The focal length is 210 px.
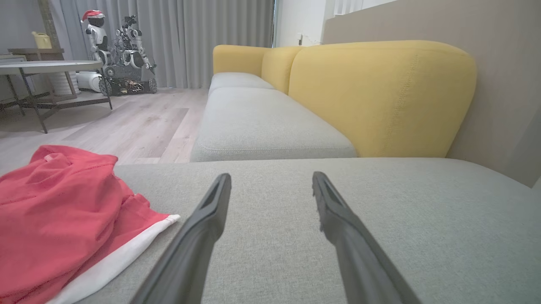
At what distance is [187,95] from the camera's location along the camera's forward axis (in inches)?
113.36

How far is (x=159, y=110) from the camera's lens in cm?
211.8

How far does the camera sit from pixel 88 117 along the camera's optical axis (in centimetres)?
179.7

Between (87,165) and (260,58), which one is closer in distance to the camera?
(87,165)

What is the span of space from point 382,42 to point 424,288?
2.703 feet

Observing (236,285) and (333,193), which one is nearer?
(333,193)

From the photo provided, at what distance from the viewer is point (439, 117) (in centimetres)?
63.7

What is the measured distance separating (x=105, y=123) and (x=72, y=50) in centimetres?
229.7

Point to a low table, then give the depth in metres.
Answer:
[50, 67], 1.346 metres

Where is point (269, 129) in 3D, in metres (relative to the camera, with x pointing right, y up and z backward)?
(-0.005, 0.108, -0.713)

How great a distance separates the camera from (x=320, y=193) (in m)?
0.091

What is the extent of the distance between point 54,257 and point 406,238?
0.402 m

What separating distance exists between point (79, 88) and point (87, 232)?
11.916 ft

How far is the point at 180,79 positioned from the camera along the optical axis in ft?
11.022

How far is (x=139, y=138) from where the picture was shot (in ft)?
4.784

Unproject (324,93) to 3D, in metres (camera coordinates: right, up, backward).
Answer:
(0.270, 0.340, -1.031)

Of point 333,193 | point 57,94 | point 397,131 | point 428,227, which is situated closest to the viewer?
point 333,193

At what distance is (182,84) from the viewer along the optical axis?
133.82 inches

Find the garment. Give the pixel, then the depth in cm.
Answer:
(54, 219), 19.1 cm
